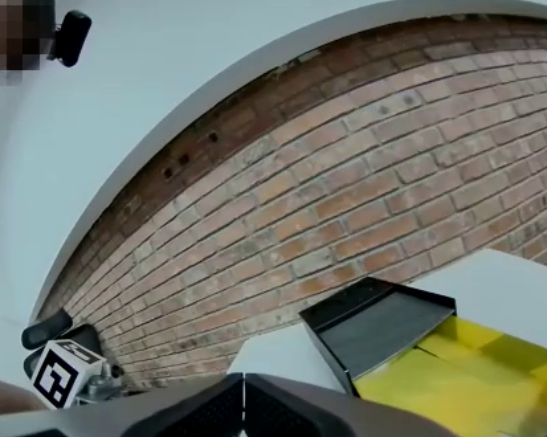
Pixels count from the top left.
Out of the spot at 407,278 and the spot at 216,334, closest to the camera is the spot at 407,278.
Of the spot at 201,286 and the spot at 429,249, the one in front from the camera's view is the spot at 429,249.
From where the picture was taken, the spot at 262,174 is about 567 mm away.
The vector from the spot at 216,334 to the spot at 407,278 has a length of 631 mm.
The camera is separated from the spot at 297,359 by 370 mm.
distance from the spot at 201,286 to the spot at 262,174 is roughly 405 mm
